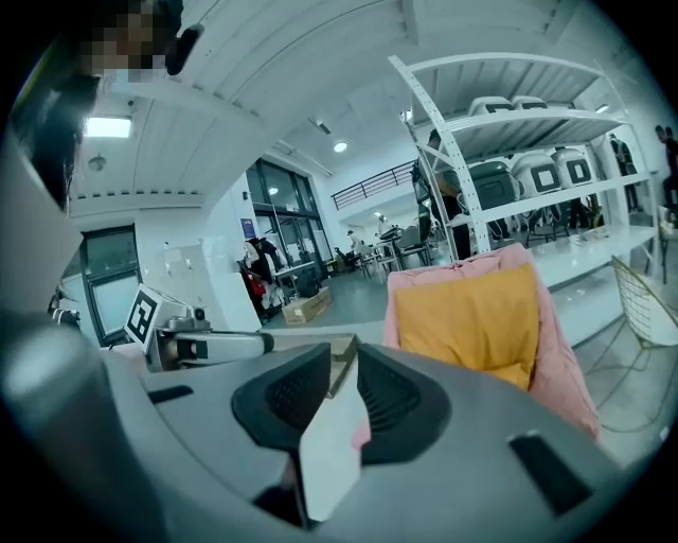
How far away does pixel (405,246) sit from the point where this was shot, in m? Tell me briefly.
Pixel (405,246) sits 2.411 m from the camera.

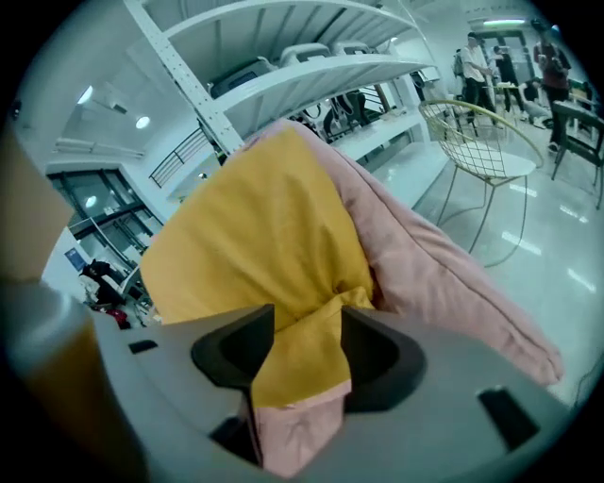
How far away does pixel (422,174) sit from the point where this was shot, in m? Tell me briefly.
Pixel (422,174) sits 0.929 m from the camera.

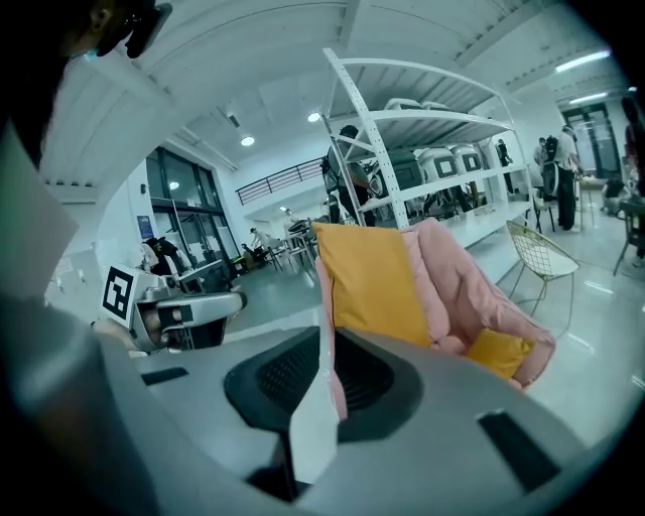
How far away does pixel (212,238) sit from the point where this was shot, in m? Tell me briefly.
Pixel (212,238) sits 4.241 m from the camera.

